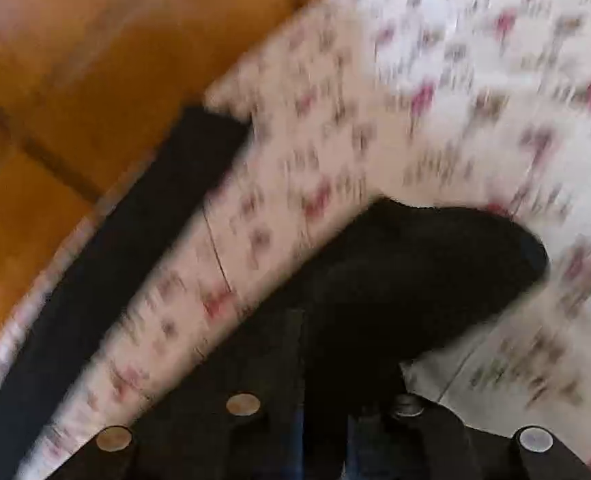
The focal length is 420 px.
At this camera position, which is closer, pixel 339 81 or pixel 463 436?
pixel 463 436

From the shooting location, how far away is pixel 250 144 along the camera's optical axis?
0.347m

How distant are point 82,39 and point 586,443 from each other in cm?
60.6

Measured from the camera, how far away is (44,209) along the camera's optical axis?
0.534m

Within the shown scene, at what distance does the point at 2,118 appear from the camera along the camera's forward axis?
44.4 centimetres

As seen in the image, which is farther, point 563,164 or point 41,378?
point 41,378

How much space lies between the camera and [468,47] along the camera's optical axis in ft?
0.853

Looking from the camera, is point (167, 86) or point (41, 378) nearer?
point (41, 378)

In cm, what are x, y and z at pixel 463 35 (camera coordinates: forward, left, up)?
(27.1, -12.7, 15.3)

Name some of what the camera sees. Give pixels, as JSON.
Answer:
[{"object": "pants", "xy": [420, 281]}]

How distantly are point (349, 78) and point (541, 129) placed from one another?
0.180 metres

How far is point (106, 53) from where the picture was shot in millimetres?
474

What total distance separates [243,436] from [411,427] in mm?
33

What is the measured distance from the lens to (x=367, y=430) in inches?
3.19

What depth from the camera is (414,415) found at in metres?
0.078

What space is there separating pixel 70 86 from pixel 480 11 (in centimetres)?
49.2

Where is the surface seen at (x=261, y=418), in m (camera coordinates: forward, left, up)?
(0.078, 0.007, -0.036)

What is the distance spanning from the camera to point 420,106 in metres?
0.255
